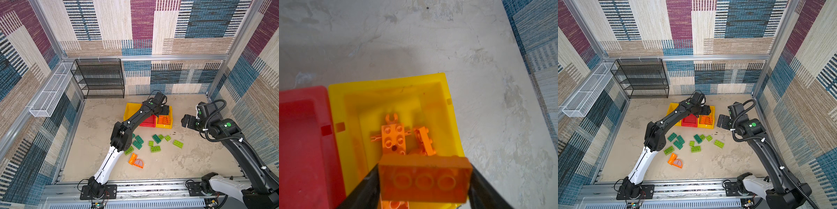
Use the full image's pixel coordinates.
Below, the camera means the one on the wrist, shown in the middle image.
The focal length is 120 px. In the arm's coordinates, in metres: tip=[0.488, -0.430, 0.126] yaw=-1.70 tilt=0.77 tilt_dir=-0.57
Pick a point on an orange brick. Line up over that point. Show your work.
Orange brick: at (423, 182)
Spot straight below the gripper: (422, 168)
Gap right in the image ≈ -0.007 m
Gap up in the image ≈ -0.003 m
Image right, in the arm's axes = (cos(yaw), sin(yaw)) = (cos(-1.70), sin(-1.70)) = (-0.129, -0.992)
Image up, in the arm's axes = (-sin(yaw), cos(yaw)) = (0.992, -0.129)
Move = gap right · image right + gap up · image up = -0.007 · (-0.129, -0.992) + (-0.003) · (0.992, -0.129) = (-0.002, 0.007) m
New position = tip + move = (0.488, -0.430) + (-0.002, 0.007) = (0.486, -0.423) m
Distance to move = √((-0.002)² + 0.007²) = 0.007 m
Lined up before moving (within 0.02 m)? 0.007 < 0.02, so yes
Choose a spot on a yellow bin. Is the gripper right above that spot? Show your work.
Yellow bin: at (387, 84)
Spot straight below the gripper: (422, 168)
Gap right in the image ≈ -0.029 m
Gap up in the image ≈ 0.069 m
Image right, in the arm's axes = (cos(yaw), sin(yaw)) = (cos(-1.70), sin(-1.70)) = (-0.129, -0.992)
Image up, in the arm's axes = (-sin(yaw), cos(yaw)) = (0.992, -0.129)
Move = gap right · image right + gap up · image up = -0.029 · (-0.129, -0.992) + 0.069 · (0.992, -0.129) = (0.072, 0.020) m
New position = tip + move = (0.488, -0.430) + (0.072, 0.020) = (0.560, -0.410) m
Distance to move = √(0.072² + 0.020²) = 0.075 m
Lined up (within 0.02 m)? 0.075 ≥ 0.02, so no
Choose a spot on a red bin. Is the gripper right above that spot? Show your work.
Red bin: at (295, 94)
Spot straight below the gripper: (422, 168)
Gap right in the image ≈ -0.096 m
Gap up in the image ≈ 0.054 m
Image right, in the arm's axes = (cos(yaw), sin(yaw)) = (cos(-1.70), sin(-1.70)) = (-0.129, -0.992)
Image up, in the arm's axes = (-sin(yaw), cos(yaw)) = (0.992, -0.129)
Move = gap right · image right + gap up · image up = -0.096 · (-0.129, -0.992) + 0.054 · (0.992, -0.129) = (0.066, 0.088) m
New position = tip + move = (0.488, -0.430) + (0.066, 0.088) = (0.554, -0.342) m
Distance to move = √(0.066² + 0.088²) = 0.110 m
Lined up (within 0.02 m)? 0.110 ≥ 0.02, so no
